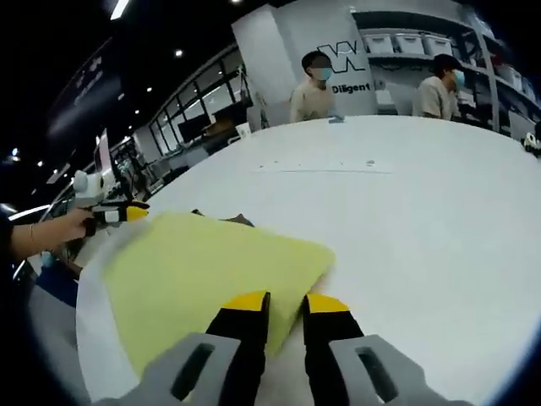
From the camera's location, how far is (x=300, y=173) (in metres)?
0.309

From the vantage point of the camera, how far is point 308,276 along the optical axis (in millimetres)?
130

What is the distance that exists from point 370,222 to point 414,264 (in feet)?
0.217

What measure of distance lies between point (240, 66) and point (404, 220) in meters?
3.963

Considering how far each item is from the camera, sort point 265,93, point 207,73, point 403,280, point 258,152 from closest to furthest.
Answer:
point 403,280, point 258,152, point 265,93, point 207,73

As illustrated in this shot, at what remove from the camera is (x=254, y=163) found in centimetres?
44.1

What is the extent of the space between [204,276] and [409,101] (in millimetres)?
2109

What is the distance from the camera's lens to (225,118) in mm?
2129

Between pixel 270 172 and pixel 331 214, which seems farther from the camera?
pixel 270 172

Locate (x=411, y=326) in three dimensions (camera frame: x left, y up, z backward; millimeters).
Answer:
(-88, -77, -77)

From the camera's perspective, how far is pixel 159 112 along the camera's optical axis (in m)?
4.113

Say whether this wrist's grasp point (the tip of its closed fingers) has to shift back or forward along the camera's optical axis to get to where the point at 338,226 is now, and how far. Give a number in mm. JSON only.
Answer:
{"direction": "forward", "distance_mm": 52}

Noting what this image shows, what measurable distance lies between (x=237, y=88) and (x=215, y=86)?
636mm

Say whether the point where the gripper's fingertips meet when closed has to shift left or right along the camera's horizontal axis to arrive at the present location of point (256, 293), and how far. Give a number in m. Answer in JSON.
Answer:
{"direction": "left", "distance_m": 0.026}

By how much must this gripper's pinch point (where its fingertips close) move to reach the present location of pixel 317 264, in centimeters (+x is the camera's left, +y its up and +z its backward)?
(-1.9, 1.3, -1.0)

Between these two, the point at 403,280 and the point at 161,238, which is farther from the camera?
the point at 161,238

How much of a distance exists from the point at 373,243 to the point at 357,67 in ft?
8.390

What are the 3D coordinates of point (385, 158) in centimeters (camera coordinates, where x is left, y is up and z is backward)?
(-19.0, 9.6, -27.3)

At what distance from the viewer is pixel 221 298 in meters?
0.134

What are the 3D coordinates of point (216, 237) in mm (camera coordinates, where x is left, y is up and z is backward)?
(78, -31, -210)

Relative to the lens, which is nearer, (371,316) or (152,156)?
(371,316)

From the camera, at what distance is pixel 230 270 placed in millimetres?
159

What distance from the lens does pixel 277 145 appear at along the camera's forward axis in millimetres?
542

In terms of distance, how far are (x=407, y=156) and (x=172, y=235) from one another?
0.435 metres

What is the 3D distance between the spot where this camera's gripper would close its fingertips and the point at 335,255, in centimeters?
4.6

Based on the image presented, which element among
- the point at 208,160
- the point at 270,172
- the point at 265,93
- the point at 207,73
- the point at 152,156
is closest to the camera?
the point at 270,172

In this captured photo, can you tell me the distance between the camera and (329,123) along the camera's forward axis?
0.647 meters
